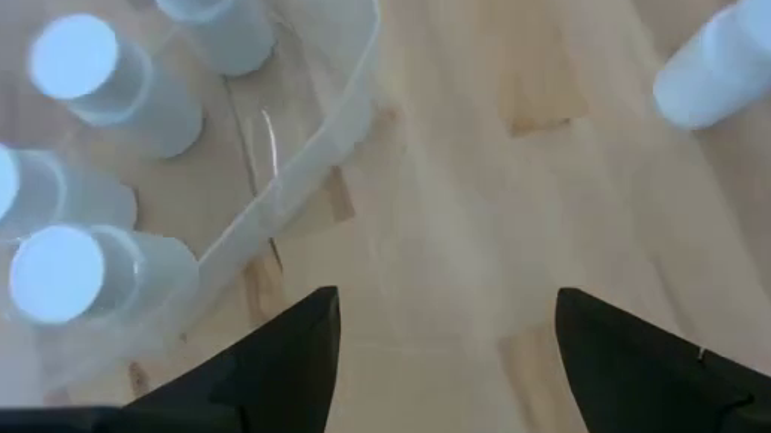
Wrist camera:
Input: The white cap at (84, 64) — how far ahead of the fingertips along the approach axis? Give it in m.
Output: 0.104 metres.
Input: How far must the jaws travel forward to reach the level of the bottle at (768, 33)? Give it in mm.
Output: Looks like 111 millimetres.
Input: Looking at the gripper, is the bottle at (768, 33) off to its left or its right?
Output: right
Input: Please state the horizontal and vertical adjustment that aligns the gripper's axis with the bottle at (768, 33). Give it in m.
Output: Go 0.135 metres to the right and 0.062 metres up.
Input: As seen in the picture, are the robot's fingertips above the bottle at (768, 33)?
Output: No.
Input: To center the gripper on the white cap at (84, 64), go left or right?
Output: Left, I think.
